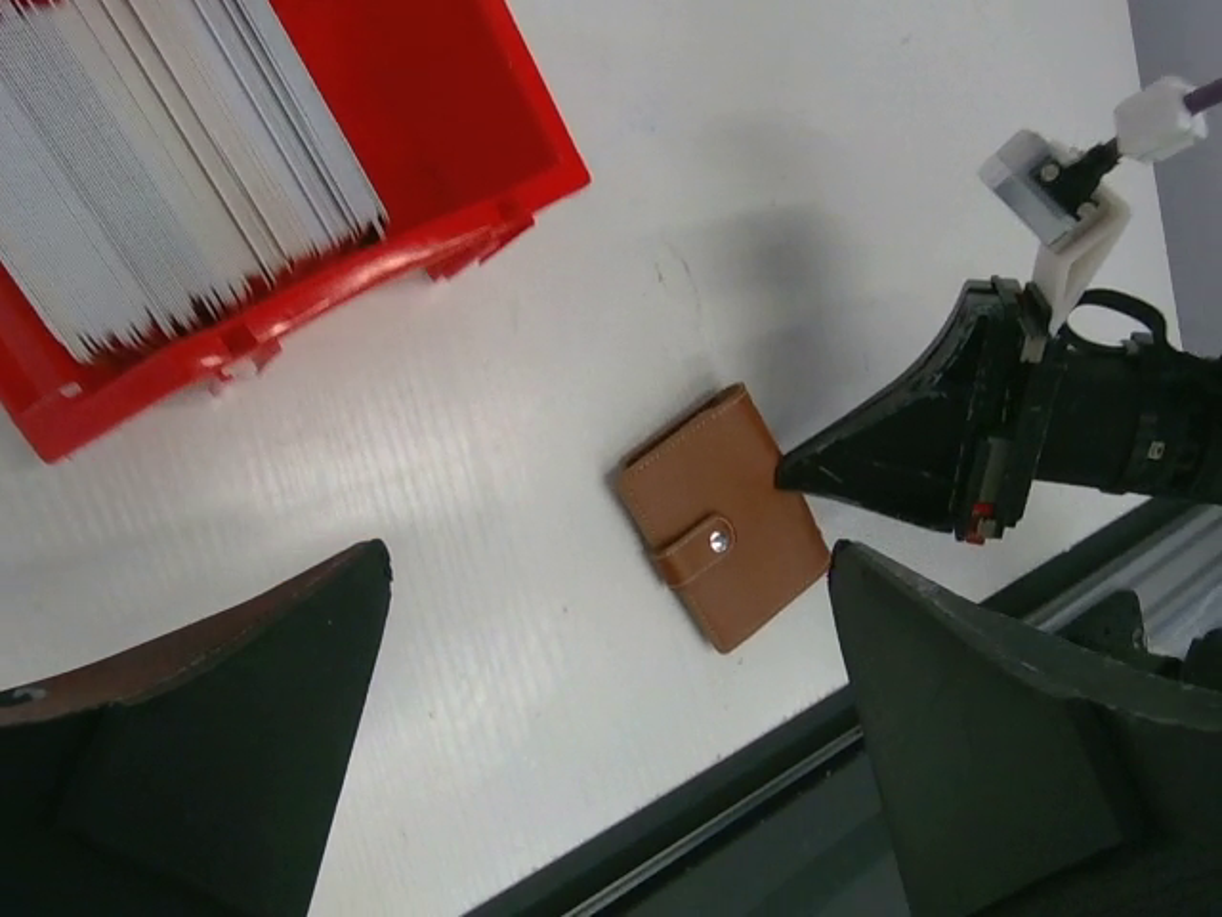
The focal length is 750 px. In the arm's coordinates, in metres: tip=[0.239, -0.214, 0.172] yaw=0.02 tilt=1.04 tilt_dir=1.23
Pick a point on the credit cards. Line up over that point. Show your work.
Credit cards: pixel (172, 172)
Where the gripper would land: (388, 531)
Offset right in the picture: about -0.076 m
Offset up in the picture: about 0.106 m
Picture right, in the arm's axes = (cos(yaw), sin(yaw)) = (cos(0.02), sin(0.02)) = (1.000, 0.020)
Picture up, in the arm's axes = (-sin(yaw), cos(yaw)) = (-0.020, 1.000)
Move = offset right * picture right + offset up * picture up = -0.076 * (1.000, 0.020) + 0.106 * (-0.020, 1.000) = (-0.078, 0.104) m
Goal = tip + move = (0.239, -0.214) + (-0.078, 0.104) = (0.161, -0.110) m
Length of the move = sqrt((-0.078)^2 + 0.104^2) = 0.130 m
Lined up to begin with (within 0.02 m)? 0.130 >= 0.02, so no
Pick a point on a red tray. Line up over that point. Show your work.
Red tray: pixel (382, 258)
Where the gripper would land: (388, 531)
Offset right in the picture: about -0.023 m
Offset up in the picture: about 0.079 m
Picture right, in the arm's axes = (cos(yaw), sin(yaw)) = (cos(0.02), sin(0.02)) = (1.000, 0.020)
Picture up, in the arm's axes = (-sin(yaw), cos(yaw)) = (-0.020, 1.000)
Move = offset right * picture right + offset up * picture up = -0.023 * (1.000, 0.020) + 0.079 * (-0.020, 1.000) = (-0.025, 0.079) m
Goal = tip + move = (0.239, -0.214) + (-0.025, 0.079) = (0.214, -0.135) m
Length of the move = sqrt((-0.025)^2 + 0.079^2) = 0.083 m
Lined up to begin with (within 0.02 m)? 0.083 >= 0.02, so no
